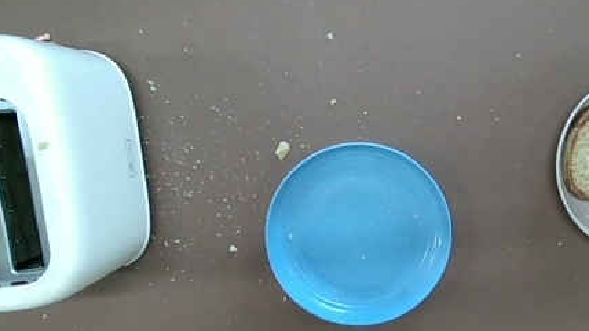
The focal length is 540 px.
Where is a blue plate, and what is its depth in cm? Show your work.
Location: (359, 226)
Edge pixels: (266, 233), (450, 233)
Span in the image = 450 - 266 = 184 px
Real span ≈ 19.8 cm
Distance = focal length * real span / span in the image = 540 * 19.8 / 184 = 58.1 cm
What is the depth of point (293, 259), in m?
0.58
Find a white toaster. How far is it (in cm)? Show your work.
Location: (44, 109)
Edge pixels: (13, 36), (54, 301)
Span in the image = sqrt((54 - 13)^2 + (301 - 36)^2) = 268 px
Real span ≈ 21.2 cm
Distance = focal length * real span / span in the image = 540 * 21.2 / 268 = 42.7 cm
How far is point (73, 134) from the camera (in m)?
0.43
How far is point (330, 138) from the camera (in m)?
0.58
